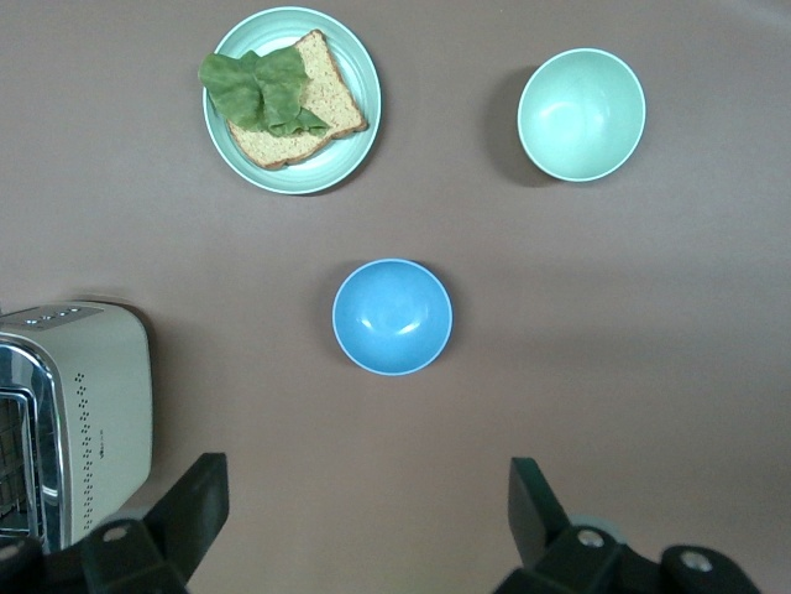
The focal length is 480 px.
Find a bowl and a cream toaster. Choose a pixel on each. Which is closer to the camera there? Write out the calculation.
Bowl: at (391, 308), depth ≈ 58.7 cm
Cream toaster: at (76, 359), depth ≈ 46.1 cm
Comparison: 46.1 < 58.7
Closer: cream toaster
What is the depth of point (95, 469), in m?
0.492
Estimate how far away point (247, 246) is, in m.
0.587
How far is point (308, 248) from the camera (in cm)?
58.7
